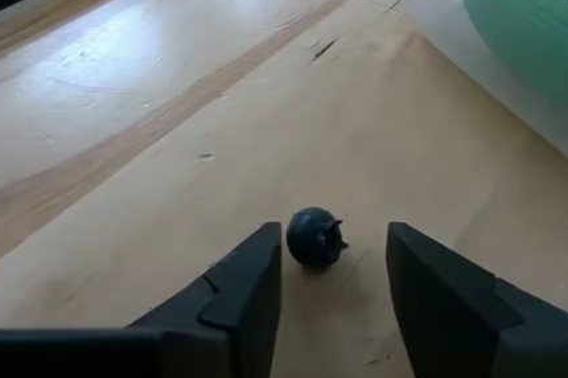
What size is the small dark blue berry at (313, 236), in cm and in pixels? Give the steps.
Physical size ≈ 1.6 cm
Endpoints: (289, 220), (339, 254)
Size in the image = √((339 - 289)² + (254 - 220)²) = 60 px
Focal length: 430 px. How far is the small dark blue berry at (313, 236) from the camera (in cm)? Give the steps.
Depth = focal length × physical size / size in the image = 430 × 1.6 / 60 = 11.5 cm
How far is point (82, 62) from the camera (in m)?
0.154
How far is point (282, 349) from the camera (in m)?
0.104
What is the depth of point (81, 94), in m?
0.146
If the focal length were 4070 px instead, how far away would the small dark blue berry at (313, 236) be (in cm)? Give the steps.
Depth = focal length × physical size / size in the image = 4070 × 1.6 / 60 = 108.5 cm
